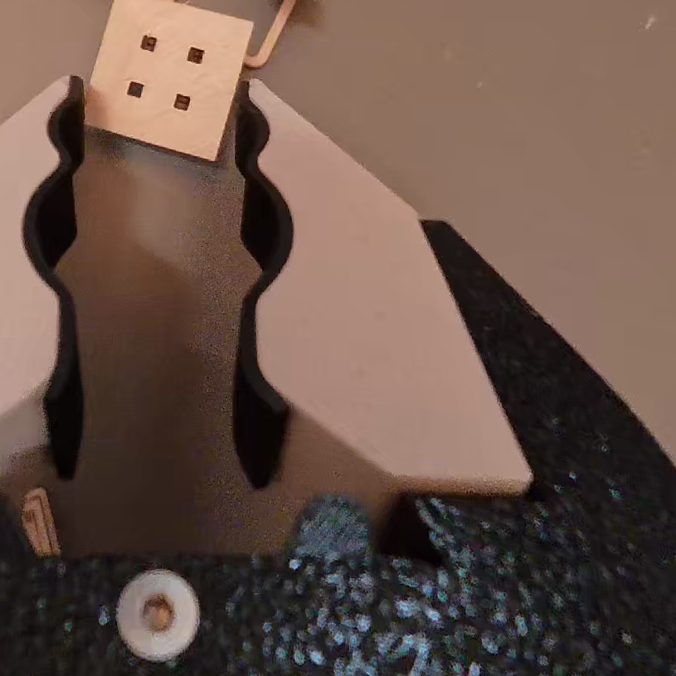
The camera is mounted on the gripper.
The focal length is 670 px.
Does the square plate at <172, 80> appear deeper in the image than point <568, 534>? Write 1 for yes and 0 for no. 1
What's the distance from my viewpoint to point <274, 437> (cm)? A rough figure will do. 8cm
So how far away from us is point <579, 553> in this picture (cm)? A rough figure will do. 7cm
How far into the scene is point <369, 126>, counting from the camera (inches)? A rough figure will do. 7in
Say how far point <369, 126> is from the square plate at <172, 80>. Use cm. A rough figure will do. 6cm
